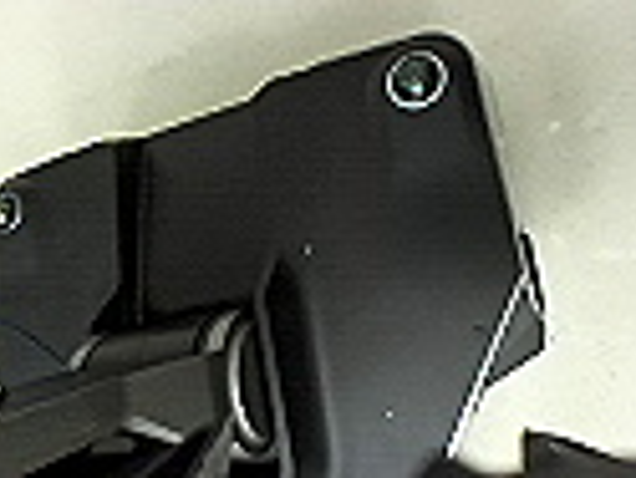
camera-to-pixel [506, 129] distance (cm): 65.7
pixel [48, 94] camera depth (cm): 93.6
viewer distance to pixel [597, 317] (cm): 61.7
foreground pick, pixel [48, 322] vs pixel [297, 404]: pixel [297, 404]
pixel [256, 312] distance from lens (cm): 40.8
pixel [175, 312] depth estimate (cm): 52.3
